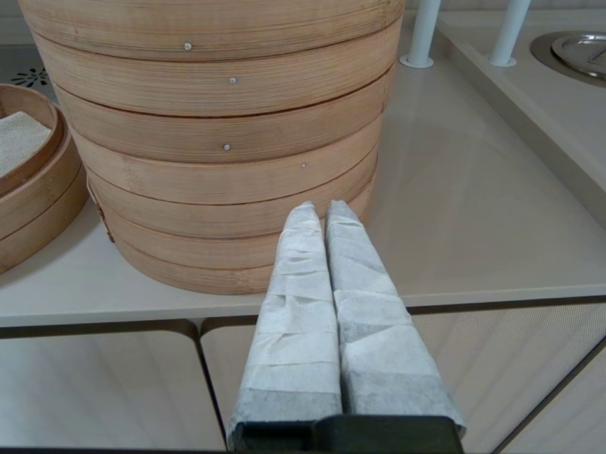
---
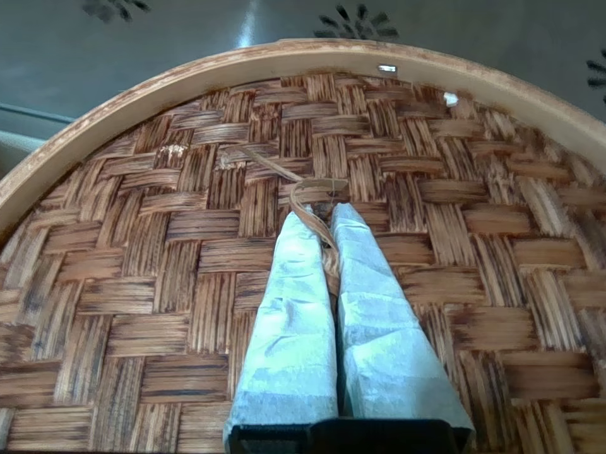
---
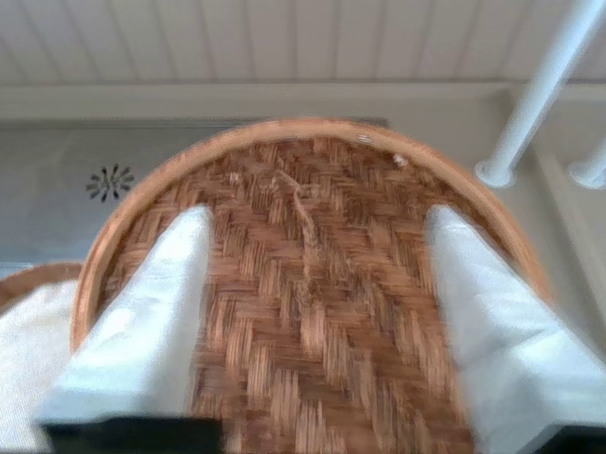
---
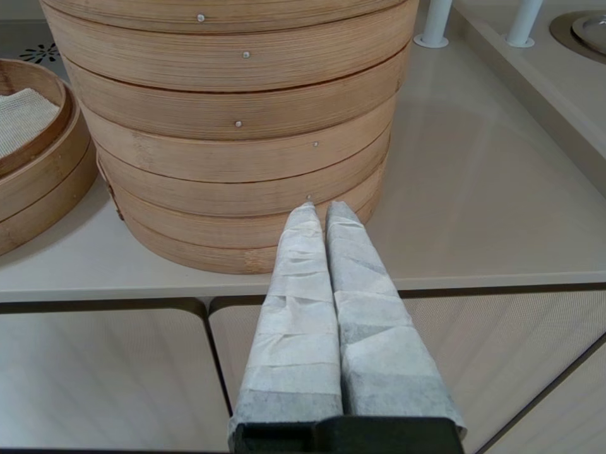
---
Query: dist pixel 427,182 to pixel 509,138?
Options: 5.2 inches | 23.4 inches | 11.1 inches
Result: 5.2 inches
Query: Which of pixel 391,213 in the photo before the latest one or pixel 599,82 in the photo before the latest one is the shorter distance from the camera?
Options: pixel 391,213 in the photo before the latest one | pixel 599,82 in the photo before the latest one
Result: pixel 391,213 in the photo before the latest one
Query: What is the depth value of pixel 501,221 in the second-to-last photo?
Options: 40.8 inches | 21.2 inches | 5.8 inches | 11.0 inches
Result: 11.0 inches
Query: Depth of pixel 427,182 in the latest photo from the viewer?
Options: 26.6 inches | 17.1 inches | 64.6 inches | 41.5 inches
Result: 17.1 inches
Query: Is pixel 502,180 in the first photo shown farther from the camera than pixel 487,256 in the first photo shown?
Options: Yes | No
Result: Yes
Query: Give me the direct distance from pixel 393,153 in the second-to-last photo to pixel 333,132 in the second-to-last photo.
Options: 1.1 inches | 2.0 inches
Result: 2.0 inches
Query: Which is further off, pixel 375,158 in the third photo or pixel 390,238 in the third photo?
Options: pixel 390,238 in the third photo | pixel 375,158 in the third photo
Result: pixel 375,158 in the third photo
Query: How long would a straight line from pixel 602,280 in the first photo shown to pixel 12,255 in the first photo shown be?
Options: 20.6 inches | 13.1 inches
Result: 20.6 inches
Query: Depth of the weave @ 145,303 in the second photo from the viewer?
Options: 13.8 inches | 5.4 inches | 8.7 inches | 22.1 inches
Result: 5.4 inches
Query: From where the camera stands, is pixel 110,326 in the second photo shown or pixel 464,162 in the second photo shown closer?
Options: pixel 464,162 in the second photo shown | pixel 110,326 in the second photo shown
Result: pixel 110,326 in the second photo shown
